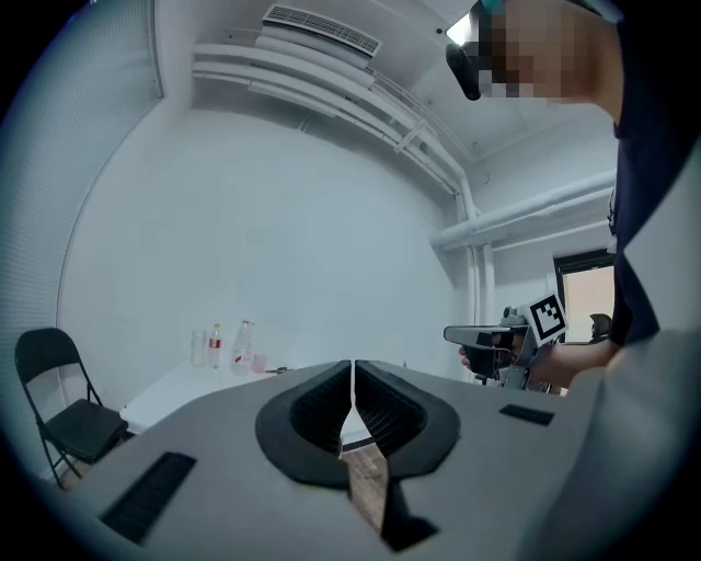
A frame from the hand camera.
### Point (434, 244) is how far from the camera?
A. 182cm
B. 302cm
A

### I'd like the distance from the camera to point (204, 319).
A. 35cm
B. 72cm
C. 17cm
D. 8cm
B

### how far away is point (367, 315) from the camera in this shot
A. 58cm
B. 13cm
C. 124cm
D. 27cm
C

